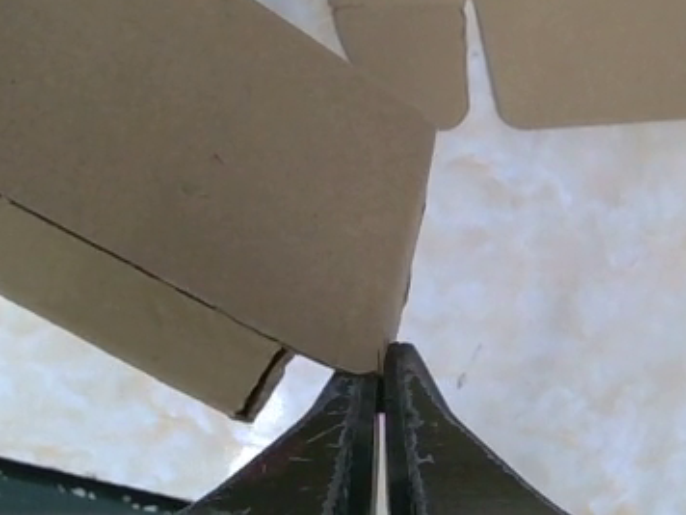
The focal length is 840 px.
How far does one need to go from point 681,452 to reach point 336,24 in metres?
0.27

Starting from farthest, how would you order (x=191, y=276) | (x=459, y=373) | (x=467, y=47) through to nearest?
(x=459, y=373) > (x=467, y=47) > (x=191, y=276)

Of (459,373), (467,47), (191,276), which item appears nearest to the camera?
(191,276)

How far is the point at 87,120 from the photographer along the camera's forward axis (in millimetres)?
130

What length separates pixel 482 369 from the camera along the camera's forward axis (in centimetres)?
38.2

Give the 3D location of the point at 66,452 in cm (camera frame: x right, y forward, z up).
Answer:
(-11.2, 34.8, -7.9)

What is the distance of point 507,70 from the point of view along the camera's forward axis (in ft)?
1.16

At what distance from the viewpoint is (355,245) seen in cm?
14.4

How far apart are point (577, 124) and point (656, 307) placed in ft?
0.34

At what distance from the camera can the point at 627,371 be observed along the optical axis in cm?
40.0

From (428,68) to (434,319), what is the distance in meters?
0.11

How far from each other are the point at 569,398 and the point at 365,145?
0.916 ft

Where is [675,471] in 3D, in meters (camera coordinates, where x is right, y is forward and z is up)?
(0.172, 0.418, -0.110)

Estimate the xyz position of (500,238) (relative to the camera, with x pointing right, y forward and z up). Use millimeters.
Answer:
(71, 371, 9)

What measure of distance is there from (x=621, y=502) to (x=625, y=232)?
13.9cm

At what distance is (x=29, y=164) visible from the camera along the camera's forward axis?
4.90 inches

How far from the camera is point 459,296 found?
1.223ft

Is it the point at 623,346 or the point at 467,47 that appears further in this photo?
the point at 623,346

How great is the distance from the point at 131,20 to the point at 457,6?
0.761ft

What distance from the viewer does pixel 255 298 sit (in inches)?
5.18

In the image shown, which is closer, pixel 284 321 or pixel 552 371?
pixel 284 321

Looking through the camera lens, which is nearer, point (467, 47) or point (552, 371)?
point (467, 47)

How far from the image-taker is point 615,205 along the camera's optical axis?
38.1 cm
